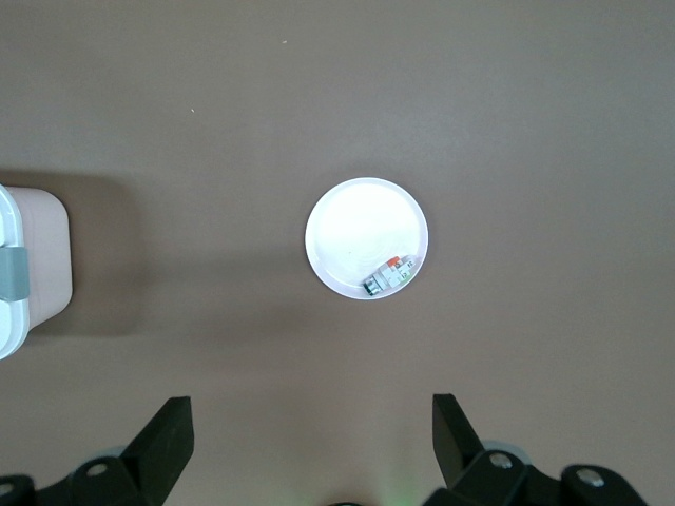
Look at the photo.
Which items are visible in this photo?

White dish, small electrical-looking component, clasped container, black gripper fingers

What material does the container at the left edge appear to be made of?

It appears to be made of plastic.

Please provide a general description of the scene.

The photo looks onto a plain, greyish-brown surface with a round, shallow dish near the centre, in which a small object with an orange part is resting. A pale container with a blue-grey clasp is partly visible at the left edge. Two black gripper fingers extend into view from the bottom.

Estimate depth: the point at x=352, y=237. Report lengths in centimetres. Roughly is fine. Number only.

63

